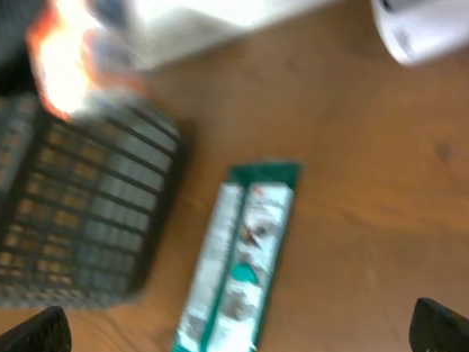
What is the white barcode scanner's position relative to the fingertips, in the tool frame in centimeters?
The move is 20.3 cm right, 7.9 cm up and 35.3 cm forward.
